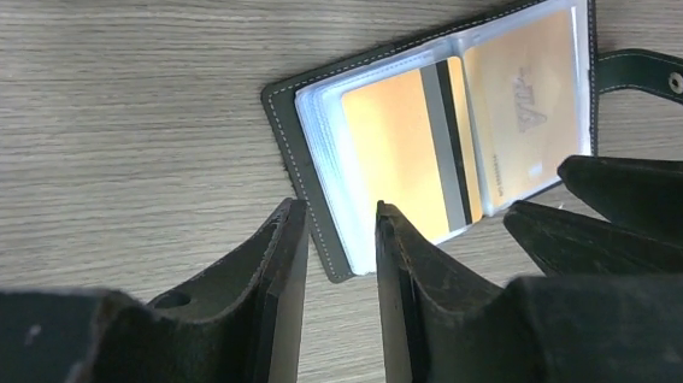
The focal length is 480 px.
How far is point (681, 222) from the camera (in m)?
0.151
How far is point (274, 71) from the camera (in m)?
0.187
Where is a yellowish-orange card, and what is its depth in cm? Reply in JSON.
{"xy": [519, 74], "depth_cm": 21.2}
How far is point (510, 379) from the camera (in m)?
0.039
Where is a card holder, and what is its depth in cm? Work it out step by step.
Pixel: (452, 122)
Endpoints: (295, 187), (655, 52)
Size in the image = sqrt((655 - 295)^2 + (187 - 52)^2) = 384 px
Real size: about 17.1 cm
Distance from the camera = focal length * real size / size in the image = 480 * 17.1 / 384 = 21.4 cm
